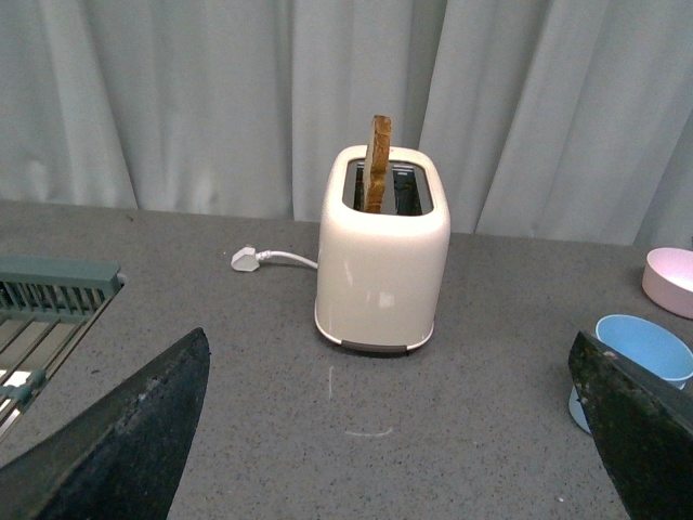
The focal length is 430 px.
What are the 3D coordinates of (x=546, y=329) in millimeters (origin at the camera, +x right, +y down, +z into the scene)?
(251, 80, 540)

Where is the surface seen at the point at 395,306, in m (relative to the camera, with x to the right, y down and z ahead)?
(0.051, 0.040, 0.440)

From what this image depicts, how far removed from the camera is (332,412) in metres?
0.421

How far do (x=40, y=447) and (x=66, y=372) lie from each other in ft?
1.516

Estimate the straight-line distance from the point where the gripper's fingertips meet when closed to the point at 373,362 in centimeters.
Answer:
38.6

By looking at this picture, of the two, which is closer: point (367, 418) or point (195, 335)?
point (195, 335)

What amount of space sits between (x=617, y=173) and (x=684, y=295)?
0.674 feet

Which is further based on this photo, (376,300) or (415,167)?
(415,167)

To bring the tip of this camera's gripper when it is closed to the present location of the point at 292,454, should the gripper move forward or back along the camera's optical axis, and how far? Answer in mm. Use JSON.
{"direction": "forward", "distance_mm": 281}

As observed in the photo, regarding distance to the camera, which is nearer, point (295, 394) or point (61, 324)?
point (295, 394)

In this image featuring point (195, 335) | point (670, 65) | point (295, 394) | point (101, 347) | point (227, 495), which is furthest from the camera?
point (670, 65)

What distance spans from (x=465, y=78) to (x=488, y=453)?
46.4 cm

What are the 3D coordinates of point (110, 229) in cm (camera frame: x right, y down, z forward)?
(-37.7, -6.0, 68.9)

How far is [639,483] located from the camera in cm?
7.9

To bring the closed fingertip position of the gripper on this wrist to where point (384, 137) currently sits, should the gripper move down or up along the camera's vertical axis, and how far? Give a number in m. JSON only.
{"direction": "up", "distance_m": 0.135}

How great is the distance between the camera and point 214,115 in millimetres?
640

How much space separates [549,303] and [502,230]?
0.173 meters

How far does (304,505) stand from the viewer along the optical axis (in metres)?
0.346

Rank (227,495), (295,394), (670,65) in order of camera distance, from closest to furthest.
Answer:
(227,495) < (295,394) < (670,65)

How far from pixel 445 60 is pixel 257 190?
0.343 metres

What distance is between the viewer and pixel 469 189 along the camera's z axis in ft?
2.259

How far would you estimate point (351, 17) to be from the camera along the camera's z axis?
0.546 meters

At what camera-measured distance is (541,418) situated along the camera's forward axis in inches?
16.87

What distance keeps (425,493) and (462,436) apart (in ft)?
0.233

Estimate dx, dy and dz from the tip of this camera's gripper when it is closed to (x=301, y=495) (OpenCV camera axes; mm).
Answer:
(-47, 170, 251)

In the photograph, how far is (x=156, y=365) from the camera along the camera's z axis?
3.26 inches

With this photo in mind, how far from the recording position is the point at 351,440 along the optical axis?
0.397 m
